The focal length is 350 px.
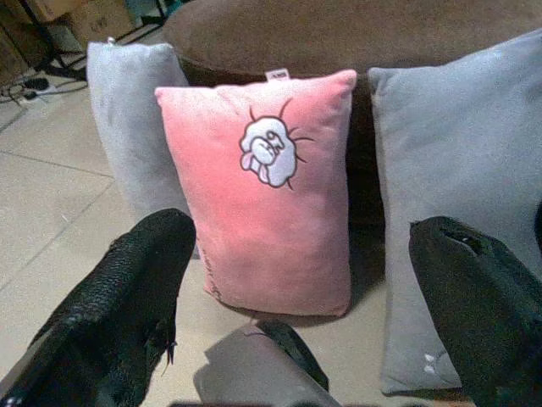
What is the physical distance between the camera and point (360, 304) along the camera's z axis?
0.597 m

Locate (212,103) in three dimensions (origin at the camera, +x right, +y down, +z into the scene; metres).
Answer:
(-0.081, -0.130, 0.447)

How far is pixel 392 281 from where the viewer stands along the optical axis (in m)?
0.465

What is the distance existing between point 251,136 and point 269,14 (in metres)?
0.198

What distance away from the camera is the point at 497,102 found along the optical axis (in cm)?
35.4

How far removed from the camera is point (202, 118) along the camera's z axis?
1.479 feet

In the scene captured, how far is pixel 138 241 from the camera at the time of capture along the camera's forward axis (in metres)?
0.075

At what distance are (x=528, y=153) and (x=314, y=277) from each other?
0.300 meters

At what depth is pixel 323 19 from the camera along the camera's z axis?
45.1cm

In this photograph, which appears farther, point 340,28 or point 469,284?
point 340,28

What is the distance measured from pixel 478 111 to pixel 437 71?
0.060 meters

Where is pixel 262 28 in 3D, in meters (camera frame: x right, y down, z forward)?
(-0.018, -0.245, 0.481)

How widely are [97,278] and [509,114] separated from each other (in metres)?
0.411

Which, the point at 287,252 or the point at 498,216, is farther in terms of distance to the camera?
the point at 287,252

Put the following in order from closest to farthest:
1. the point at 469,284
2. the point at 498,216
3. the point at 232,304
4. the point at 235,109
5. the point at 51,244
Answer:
the point at 469,284, the point at 498,216, the point at 235,109, the point at 232,304, the point at 51,244

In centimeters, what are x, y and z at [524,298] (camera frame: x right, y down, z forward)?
(4.7, 1.8, 6.4)

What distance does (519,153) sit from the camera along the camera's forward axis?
1.160 feet

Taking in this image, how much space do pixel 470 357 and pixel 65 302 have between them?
8.5 centimetres

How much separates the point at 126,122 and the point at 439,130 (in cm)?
46.7

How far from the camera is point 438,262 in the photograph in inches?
3.39

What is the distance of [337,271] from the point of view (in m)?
0.515

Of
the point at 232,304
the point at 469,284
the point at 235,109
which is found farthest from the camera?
the point at 232,304

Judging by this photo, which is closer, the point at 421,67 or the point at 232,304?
the point at 421,67
